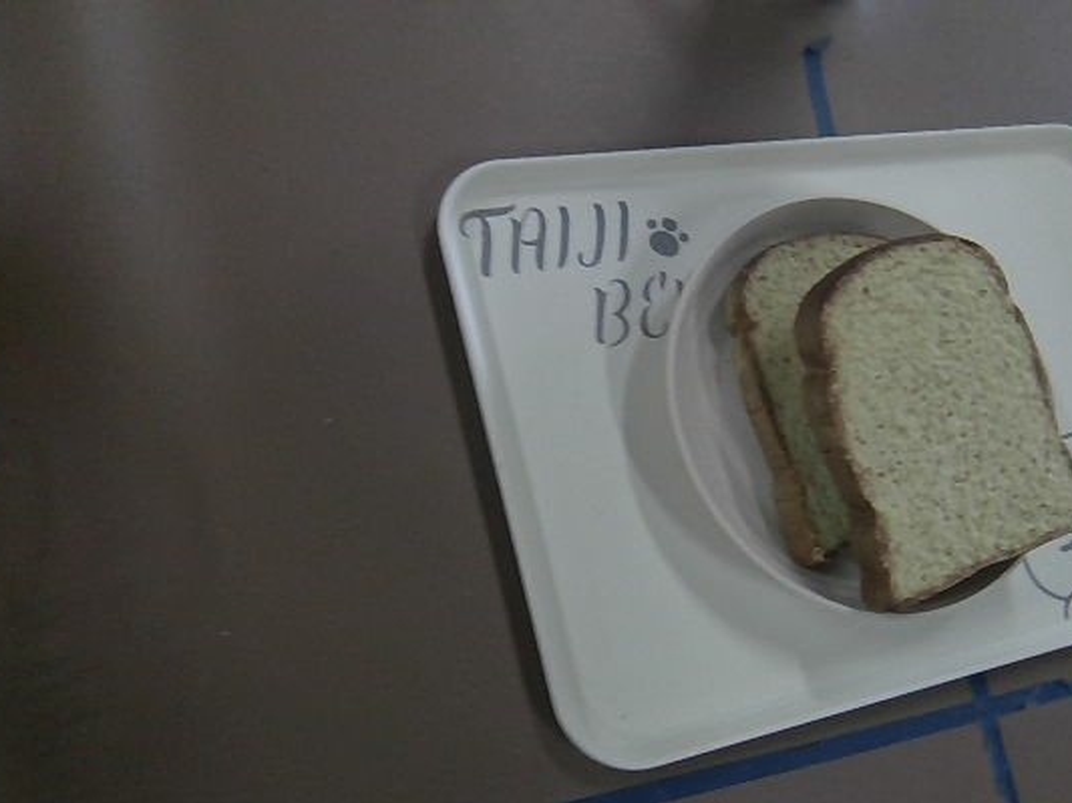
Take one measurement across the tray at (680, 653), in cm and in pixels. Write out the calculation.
Actual size ~ 24.9 cm
Opposite edges: (776, 144), (912, 689)
Apparent size = sqrt((912 - 776)**2 + (689 - 144)**2) = 562 px
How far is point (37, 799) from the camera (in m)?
0.309
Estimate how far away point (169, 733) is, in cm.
32.1
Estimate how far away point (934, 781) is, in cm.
40.8
